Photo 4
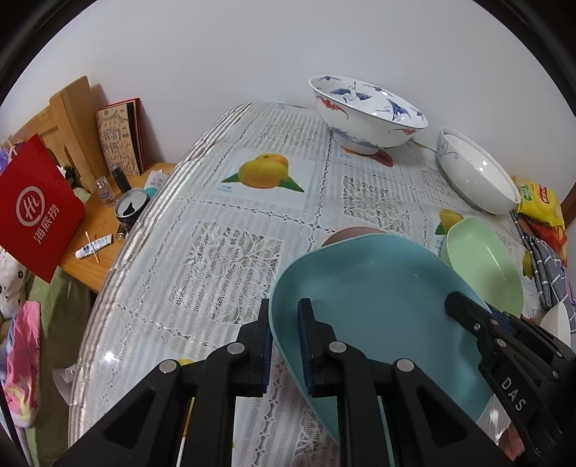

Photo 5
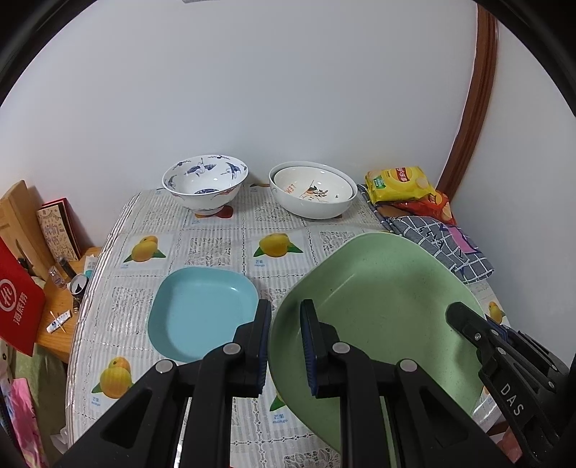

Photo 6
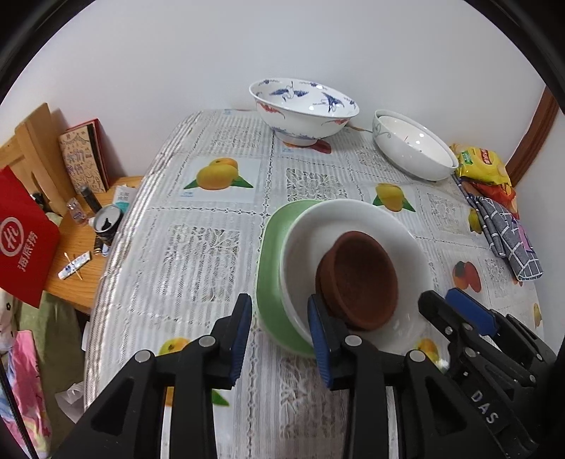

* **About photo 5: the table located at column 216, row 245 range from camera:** 38.8 centimetres.
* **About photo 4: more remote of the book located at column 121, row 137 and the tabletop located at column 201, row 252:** The book.
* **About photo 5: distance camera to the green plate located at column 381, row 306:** 14.8 centimetres.
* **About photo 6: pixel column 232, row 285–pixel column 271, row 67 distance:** 40.4 centimetres.
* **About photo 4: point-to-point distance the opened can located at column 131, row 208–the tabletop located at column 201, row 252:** 15.4 centimetres.
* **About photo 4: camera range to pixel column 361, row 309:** 14.6 centimetres.
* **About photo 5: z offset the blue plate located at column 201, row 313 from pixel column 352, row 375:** 22.0 centimetres.
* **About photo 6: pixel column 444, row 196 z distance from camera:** 32.7 centimetres.
